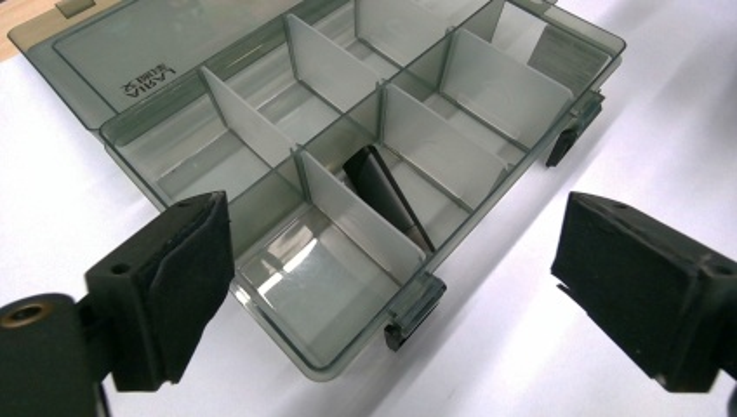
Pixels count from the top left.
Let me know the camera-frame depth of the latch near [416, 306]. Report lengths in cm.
12.5
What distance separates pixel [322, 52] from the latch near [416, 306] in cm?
12.4
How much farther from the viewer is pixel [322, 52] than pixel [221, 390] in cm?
3.5
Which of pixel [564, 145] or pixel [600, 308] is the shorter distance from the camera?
pixel [600, 308]
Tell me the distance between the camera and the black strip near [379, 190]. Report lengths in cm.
16.8
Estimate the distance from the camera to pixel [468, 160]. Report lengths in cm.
15.3
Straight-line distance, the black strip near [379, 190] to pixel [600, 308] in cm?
10.5
